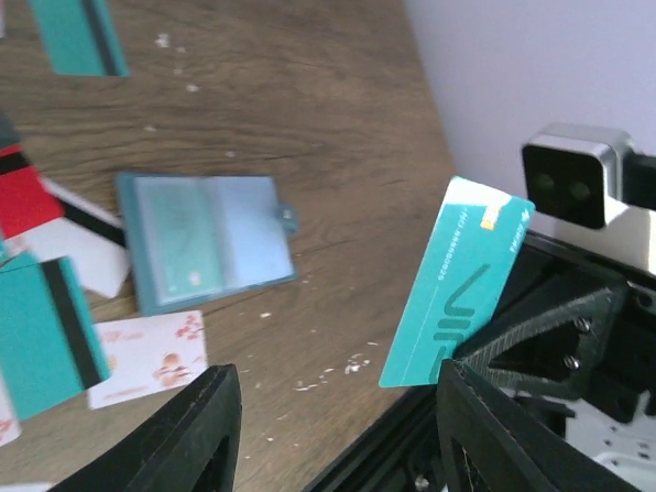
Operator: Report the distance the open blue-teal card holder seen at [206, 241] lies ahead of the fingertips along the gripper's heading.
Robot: 9.6 inches
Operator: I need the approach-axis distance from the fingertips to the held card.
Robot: 2.9 inches
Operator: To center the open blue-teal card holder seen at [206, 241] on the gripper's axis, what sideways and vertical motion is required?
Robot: 4.2 inches to the left; 3.3 inches down
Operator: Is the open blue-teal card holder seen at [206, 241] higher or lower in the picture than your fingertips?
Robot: higher
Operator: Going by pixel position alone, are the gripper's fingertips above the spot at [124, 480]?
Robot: yes
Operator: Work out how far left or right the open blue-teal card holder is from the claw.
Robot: 4.2 inches to the left
